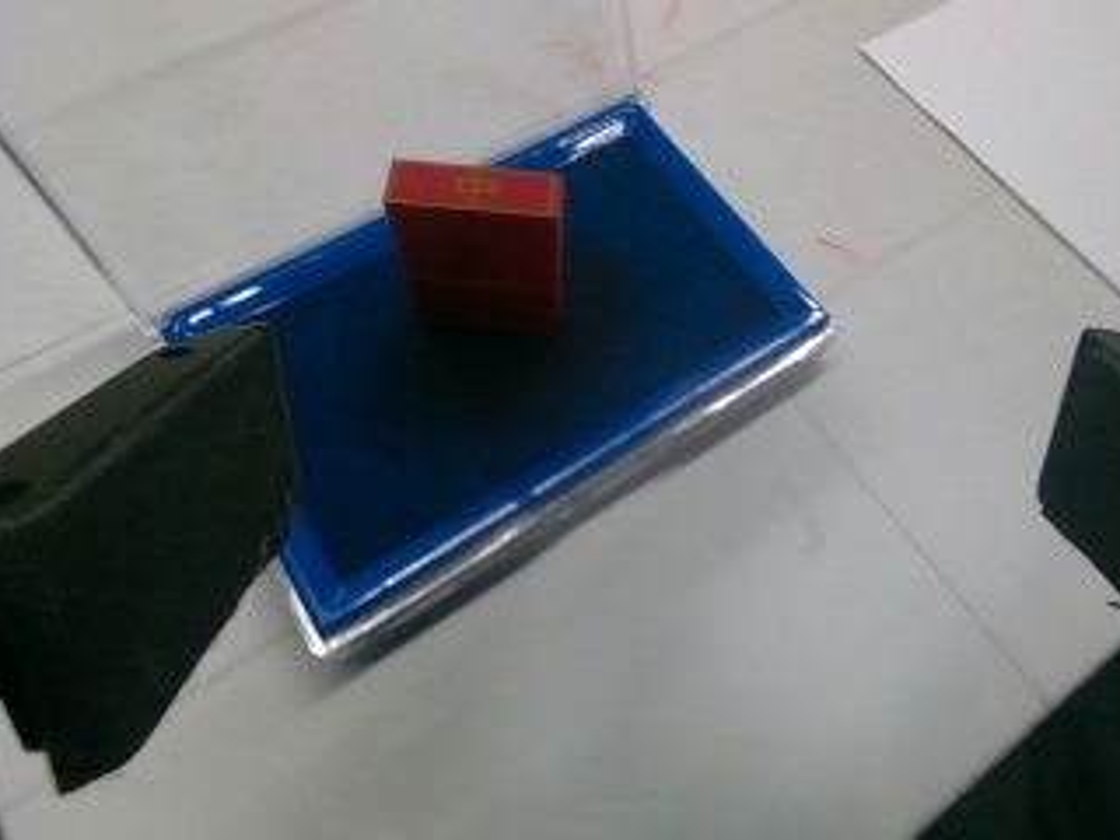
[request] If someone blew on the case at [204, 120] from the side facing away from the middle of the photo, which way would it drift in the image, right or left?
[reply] right
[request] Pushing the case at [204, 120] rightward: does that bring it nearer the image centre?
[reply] yes
